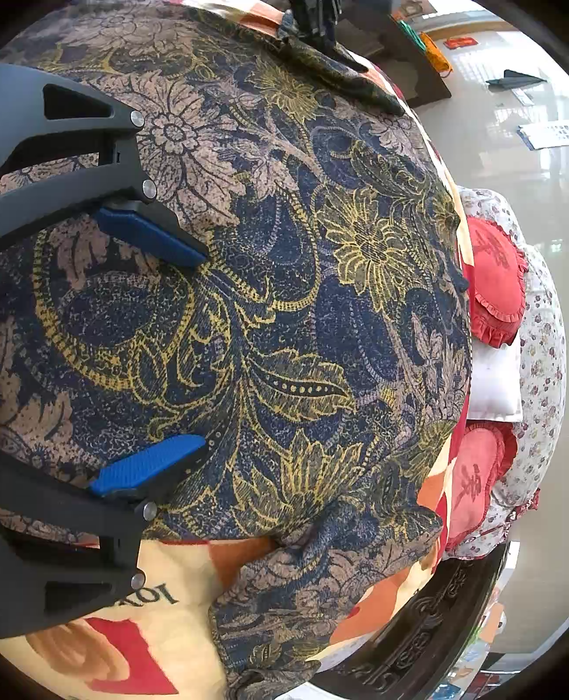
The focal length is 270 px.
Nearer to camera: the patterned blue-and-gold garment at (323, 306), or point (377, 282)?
It's the patterned blue-and-gold garment at (323, 306).
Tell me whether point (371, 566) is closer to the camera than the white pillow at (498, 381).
yep
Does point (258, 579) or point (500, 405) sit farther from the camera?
I'd go with point (500, 405).
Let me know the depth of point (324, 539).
Approximately 11.1 cm.
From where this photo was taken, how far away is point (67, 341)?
7.4 cm, roughly.
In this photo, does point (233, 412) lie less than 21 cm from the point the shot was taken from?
yep
